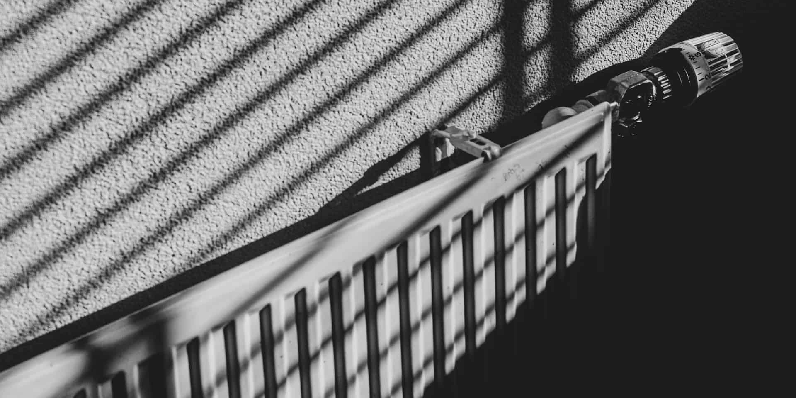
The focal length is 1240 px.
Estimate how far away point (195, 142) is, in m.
0.78
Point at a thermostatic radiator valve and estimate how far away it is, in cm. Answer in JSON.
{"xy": [665, 80], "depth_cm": 96.7}
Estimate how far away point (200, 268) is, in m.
0.80
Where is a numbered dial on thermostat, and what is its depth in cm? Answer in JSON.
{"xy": [711, 59], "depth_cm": 98.0}
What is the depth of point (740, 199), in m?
1.12
